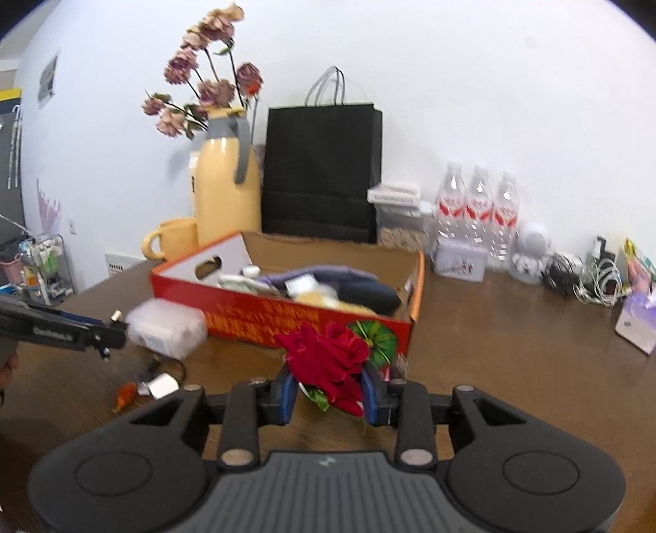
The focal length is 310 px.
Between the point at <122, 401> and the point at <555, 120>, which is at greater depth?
point at <555, 120>
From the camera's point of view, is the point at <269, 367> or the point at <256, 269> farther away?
point at <256, 269>
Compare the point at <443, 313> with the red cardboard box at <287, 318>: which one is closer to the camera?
red cardboard box at <287, 318>
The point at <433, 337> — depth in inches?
14.6
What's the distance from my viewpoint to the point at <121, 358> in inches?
11.6
